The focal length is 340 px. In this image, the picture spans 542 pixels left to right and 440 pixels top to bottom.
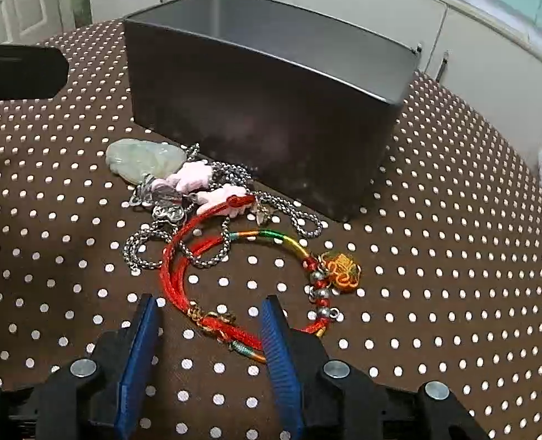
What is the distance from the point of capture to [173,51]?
14.1 cm

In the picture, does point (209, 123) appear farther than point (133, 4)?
No

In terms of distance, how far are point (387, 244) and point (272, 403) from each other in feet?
0.302

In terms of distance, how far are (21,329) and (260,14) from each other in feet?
0.723

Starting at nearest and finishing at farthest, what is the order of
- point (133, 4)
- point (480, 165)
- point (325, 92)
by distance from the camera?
point (325, 92), point (480, 165), point (133, 4)

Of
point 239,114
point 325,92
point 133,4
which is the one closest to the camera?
point 325,92

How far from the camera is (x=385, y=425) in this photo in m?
0.067

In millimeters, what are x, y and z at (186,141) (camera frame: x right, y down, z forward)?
(-44, -43, 178)

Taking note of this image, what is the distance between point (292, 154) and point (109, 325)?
0.104 m

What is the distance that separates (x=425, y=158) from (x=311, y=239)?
117 mm

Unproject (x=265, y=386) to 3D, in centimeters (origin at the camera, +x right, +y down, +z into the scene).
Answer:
(0.0, 5.7, 10.9)

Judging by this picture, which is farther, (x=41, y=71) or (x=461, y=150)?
(x=461, y=150)

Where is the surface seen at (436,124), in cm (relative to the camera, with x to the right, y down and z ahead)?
(13.9, -7.7, 25.3)

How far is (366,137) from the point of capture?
128 millimetres

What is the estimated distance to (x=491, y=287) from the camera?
15.5 centimetres

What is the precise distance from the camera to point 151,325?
97mm

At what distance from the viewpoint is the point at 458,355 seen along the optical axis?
128 mm

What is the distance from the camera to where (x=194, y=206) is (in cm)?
15.0

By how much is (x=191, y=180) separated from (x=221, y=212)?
2.1cm

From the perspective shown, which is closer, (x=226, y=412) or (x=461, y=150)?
(x=226, y=412)

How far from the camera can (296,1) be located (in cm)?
74.6

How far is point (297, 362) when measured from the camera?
0.277ft

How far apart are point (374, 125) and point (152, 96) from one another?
114 mm
